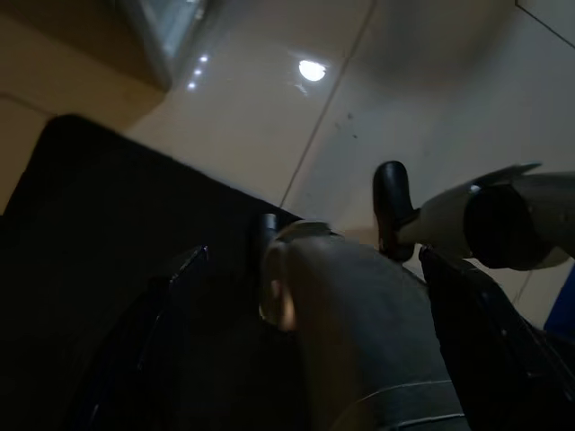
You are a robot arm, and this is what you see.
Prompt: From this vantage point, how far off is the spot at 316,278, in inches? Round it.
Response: 7 in

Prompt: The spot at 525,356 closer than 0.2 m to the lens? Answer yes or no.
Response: yes

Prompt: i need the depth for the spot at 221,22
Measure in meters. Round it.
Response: 0.58 m

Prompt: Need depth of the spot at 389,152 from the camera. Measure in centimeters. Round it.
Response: 66 cm

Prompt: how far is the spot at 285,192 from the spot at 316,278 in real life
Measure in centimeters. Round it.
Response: 46 cm

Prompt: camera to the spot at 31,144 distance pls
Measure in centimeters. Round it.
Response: 57 cm

